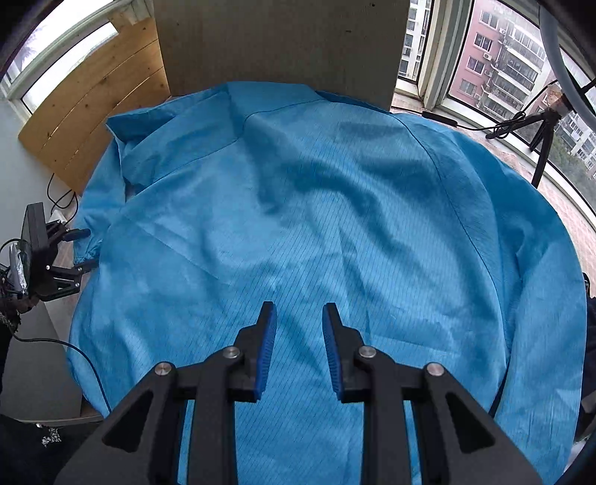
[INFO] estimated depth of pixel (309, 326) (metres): 0.197
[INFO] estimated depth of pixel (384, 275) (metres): 0.206
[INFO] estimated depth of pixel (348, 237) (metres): 0.225
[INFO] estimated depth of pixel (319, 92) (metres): 0.330
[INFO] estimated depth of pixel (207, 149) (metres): 0.309
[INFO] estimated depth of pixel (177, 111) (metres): 0.316
